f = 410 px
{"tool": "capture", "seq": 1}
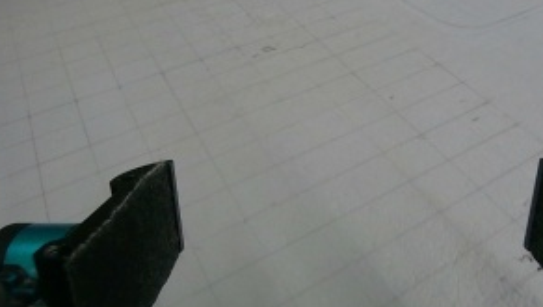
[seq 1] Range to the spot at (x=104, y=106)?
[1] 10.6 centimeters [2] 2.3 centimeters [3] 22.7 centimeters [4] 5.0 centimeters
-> [3]
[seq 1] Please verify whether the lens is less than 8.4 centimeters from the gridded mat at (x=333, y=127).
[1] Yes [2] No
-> [2]
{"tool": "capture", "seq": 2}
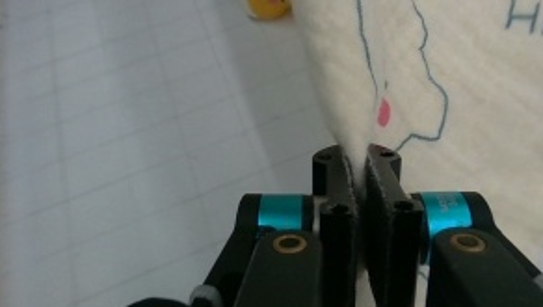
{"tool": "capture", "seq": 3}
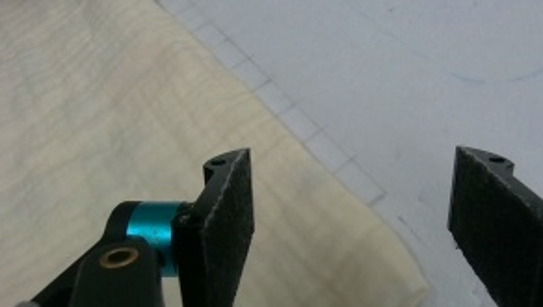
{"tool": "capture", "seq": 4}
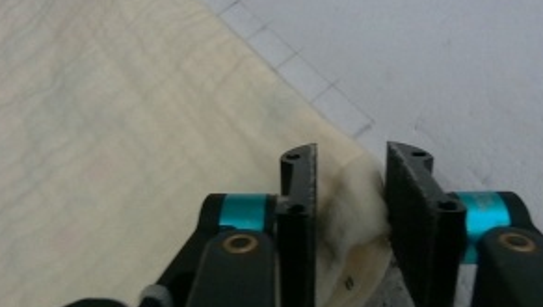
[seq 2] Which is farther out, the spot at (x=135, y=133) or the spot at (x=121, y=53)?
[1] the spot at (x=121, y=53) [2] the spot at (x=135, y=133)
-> [1]
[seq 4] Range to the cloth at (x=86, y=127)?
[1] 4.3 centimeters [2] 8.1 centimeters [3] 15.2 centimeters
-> [3]
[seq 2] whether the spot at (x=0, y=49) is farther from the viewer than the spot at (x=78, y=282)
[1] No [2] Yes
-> [2]
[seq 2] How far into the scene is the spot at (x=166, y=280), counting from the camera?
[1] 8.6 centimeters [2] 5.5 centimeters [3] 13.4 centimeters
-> [3]
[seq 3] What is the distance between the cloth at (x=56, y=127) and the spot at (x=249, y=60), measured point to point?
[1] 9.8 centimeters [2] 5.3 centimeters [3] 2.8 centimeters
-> [1]
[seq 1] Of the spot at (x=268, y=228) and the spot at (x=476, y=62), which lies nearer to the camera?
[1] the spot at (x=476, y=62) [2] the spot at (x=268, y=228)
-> [2]
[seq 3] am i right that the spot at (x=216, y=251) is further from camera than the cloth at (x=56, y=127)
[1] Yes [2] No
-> [2]
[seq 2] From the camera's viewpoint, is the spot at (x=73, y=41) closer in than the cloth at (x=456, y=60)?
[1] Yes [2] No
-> [2]
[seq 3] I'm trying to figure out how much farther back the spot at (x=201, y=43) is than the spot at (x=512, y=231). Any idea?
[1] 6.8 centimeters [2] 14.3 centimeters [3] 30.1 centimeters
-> [2]
